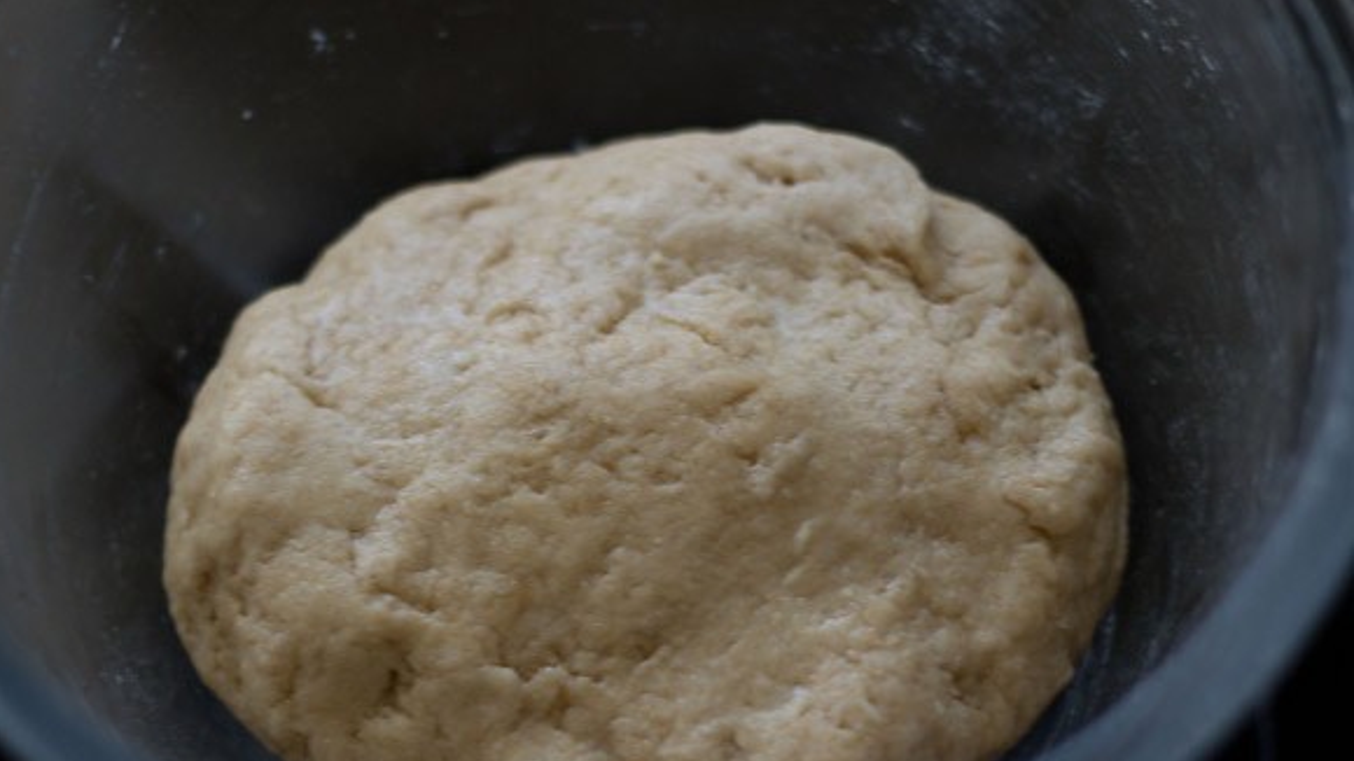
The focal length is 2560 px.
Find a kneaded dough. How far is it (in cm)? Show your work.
Position in the image: (650, 505)
Edges: (166, 568), (1119, 449)
Apparent span = √((1119 - 166)² + (568 - 449)²) = 960 px
Physical span ≈ 16.0 cm
Distance from the camera = focal length · physical span / apparent span = 2560 · 16.0 / 960 = 42.7 cm
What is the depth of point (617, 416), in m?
0.43
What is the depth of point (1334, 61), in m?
0.40
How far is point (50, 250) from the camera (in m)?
0.46
